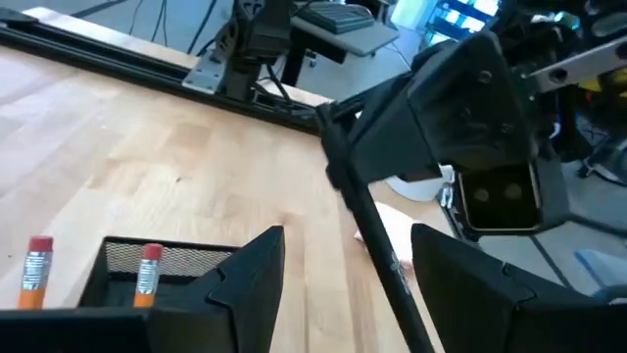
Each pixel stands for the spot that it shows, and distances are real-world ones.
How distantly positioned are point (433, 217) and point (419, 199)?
1.42 inches

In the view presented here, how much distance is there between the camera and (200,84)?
501 millimetres

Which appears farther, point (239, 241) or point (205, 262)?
point (239, 241)

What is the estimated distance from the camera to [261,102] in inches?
21.15

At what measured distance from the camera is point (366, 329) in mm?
299

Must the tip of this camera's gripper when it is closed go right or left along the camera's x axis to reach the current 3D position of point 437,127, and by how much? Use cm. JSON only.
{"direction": "right", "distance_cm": 4.0}

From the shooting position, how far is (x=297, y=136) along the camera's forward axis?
20.78 inches

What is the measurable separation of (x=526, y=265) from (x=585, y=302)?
7.119 feet

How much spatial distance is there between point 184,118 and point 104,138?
0.114 meters

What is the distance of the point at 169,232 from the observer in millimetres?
309

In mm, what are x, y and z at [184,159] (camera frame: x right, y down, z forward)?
(-164, -26, 396)

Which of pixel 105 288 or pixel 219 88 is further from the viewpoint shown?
pixel 219 88

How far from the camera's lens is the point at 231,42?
46.9 cm

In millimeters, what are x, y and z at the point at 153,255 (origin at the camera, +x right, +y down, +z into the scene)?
(-70, 32, 135)

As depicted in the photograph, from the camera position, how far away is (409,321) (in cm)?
12.0

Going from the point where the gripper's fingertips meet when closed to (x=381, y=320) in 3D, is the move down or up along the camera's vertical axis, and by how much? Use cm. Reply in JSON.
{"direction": "down", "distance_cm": 12.0}

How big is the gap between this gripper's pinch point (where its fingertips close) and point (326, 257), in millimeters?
252

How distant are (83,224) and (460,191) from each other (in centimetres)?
31.5

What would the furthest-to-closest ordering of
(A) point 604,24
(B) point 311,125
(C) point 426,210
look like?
(B) point 311,125 > (C) point 426,210 > (A) point 604,24

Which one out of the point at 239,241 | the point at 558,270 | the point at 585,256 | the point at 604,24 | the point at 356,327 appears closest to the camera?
the point at 604,24

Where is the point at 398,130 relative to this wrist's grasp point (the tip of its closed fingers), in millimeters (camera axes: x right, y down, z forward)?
(22, -38, 14)

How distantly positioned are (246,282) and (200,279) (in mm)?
10

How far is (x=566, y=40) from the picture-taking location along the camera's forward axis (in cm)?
12.6

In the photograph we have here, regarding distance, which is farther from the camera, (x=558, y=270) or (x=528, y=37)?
(x=558, y=270)

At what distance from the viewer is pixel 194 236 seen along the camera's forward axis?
12.36 inches

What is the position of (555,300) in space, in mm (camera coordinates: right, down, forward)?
(43, 22, 56)

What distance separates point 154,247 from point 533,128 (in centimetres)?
16.7
